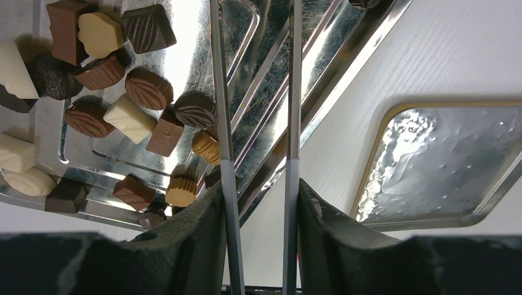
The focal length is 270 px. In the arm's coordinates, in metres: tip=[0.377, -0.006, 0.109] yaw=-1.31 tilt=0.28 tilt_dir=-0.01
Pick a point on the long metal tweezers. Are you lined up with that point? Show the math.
Long metal tweezers: at (236, 281)
Spot straight below the gripper: (254, 105)
Error right in the picture ≈ -0.015 m
Error up in the picture ≈ -0.021 m
Picture right, in the arm's axes = (cos(yaw), sin(yaw)) = (cos(-1.31), sin(-1.31)) = (0.258, -0.966)
Picture up, in the arm's axes = (-sin(yaw), cos(yaw)) = (0.966, 0.258)
Move = error right · picture right + error up · picture up = -0.015 · (0.258, -0.966) + (-0.021) · (0.966, 0.258) = (-0.024, 0.009) m
Target = tip + move = (0.377, -0.006) + (-0.024, 0.009) = (0.353, 0.003) m
Length of the move = √((-0.024)² + 0.009²) = 0.026 m
Lined up (within 0.02 m)? 0.026 ≥ 0.02, so no
